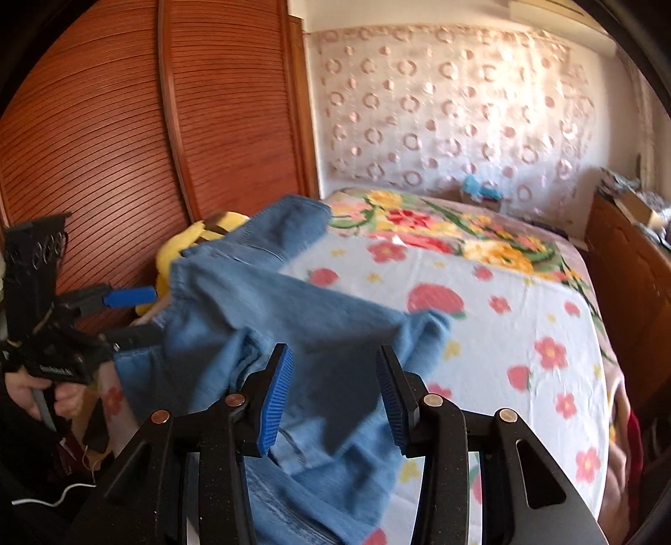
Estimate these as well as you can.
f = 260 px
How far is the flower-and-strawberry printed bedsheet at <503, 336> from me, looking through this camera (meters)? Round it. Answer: 0.26
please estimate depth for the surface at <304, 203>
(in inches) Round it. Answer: 19
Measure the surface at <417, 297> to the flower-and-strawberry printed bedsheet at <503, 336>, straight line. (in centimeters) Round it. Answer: 13
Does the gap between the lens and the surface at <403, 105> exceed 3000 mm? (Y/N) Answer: N
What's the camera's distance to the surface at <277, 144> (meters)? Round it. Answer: 1.08
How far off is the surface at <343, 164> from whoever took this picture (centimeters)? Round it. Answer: 206
